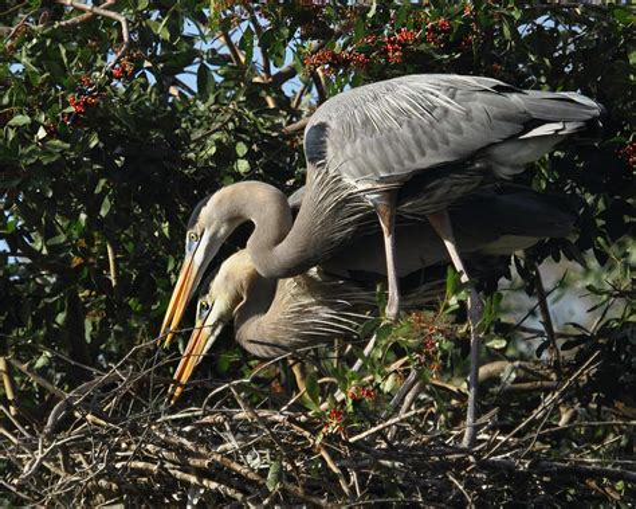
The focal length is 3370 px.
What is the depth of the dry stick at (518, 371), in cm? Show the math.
Edges: (478, 372), (550, 374)
Actual size ~ 31.9 cm
Size in pixels = sqrt((550 - 478)**2 + (374 - 372)**2) = 72 px
Depth = focal length * actual size / size in pixels = 3370 * 31.9 / 72 = 1493.1 cm
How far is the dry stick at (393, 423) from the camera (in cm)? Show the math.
Edges: (348, 442), (425, 407)
Actual size ~ 27.9 cm
Size in pixels = sqrt((425 - 348)**2 + (442 - 407)**2) = 85 px
Depth = focal length * actual size / size in pixels = 3370 * 27.9 / 85 = 1106.2 cm
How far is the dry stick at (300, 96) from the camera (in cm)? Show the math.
Edges: (306, 82), (293, 109)
Actual size ~ 14.2 cm
Size in pixels = sqrt((306 - 293)**2 + (109 - 82)**2) = 30 px
Depth = focal length * actual size / size in pixels = 3370 * 14.2 / 30 = 1595.1 cm
